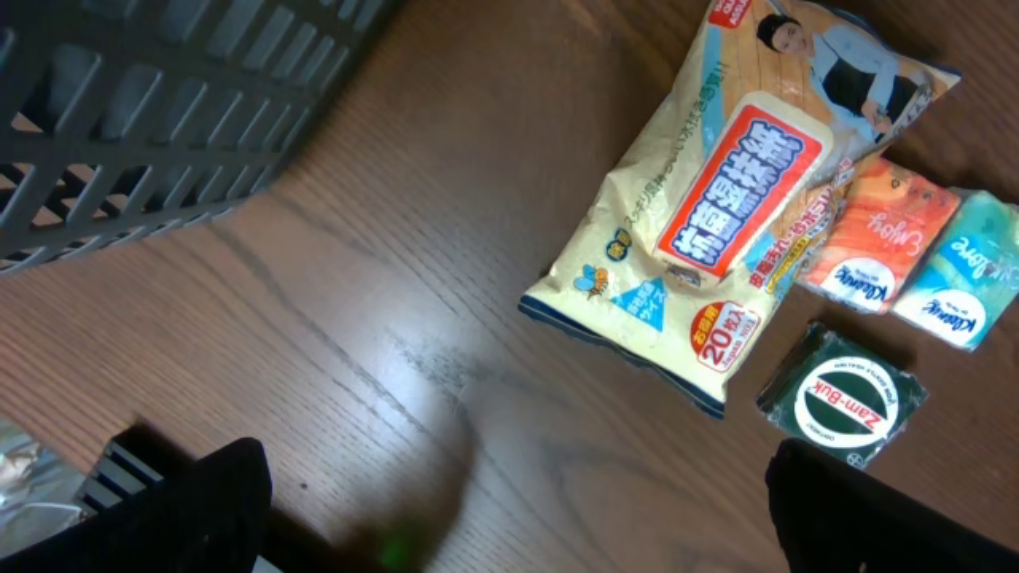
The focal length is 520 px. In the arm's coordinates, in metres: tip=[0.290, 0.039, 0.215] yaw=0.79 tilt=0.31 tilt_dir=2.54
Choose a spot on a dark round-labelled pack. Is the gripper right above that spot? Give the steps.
Dark round-labelled pack: pixel (839, 398)
Going straight down, the gripper lands at: (530, 296)
Error right in the picture ≈ 0.174 m
Error up in the picture ≈ -0.054 m
Picture right, in the arm's axes = (cos(yaw), sin(yaw)) = (cos(0.79), sin(0.79)) = (0.704, 0.710)
Picture up, in the arm's axes = (-sin(yaw), cos(yaw)) = (-0.710, 0.704)
Move = error right × picture right + error up × picture up = 0.174 × (0.704, 0.710) + (-0.054) × (-0.710, 0.704) = (0.161, 0.086) m
Goal = tip + move = (0.290, 0.039) + (0.161, 0.086) = (0.451, 0.125) m
Distance to move = √(0.161² + 0.086²) = 0.183 m
Lined up (within 0.02 m)? 0.183 ≥ 0.02, so no
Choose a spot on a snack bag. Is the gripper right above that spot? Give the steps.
Snack bag: pixel (793, 96)
Going straight down, the gripper lands at: (530, 296)
Error right in the picture ≈ 0.121 m
Error up in the picture ≈ 0.102 m
Picture right, in the arm's axes = (cos(yaw), sin(yaw)) = (cos(0.79), sin(0.79)) = (0.704, 0.710)
Picture up, in the arm's axes = (-sin(yaw), cos(yaw)) = (-0.710, 0.704)
Move = error right × picture right + error up × picture up = 0.121 × (0.704, 0.710) + 0.102 × (-0.710, 0.704) = (0.013, 0.158) m
Goal = tip + move = (0.290, 0.039) + (0.013, 0.158) = (0.303, 0.197) m
Distance to move = √(0.013² + 0.158²) = 0.159 m
Lined up (within 0.02 m)? 0.159 ≥ 0.02, so no
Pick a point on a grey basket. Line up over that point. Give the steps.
Grey basket: pixel (167, 94)
Going straight down, the gripper lands at: (530, 296)
Error right in the picture ≈ -0.118 m
Error up in the picture ≈ 0.083 m
Picture right, in the arm's axes = (cos(yaw), sin(yaw)) = (cos(0.79), sin(0.79)) = (0.704, 0.710)
Picture up, in the arm's axes = (-sin(yaw), cos(yaw)) = (-0.710, 0.704)
Move = error right × picture right + error up × picture up = -0.118 × (0.704, 0.710) + 0.083 × (-0.710, 0.704) = (-0.142, -0.025) m
Goal = tip + move = (0.290, 0.039) + (-0.142, -0.025) = (0.148, 0.014) m
Distance to move = √((-0.142)² + (-0.025)²) = 0.144 m
Lined up before the move (within 0.02 m)? 0.144 ≥ 0.02, so no
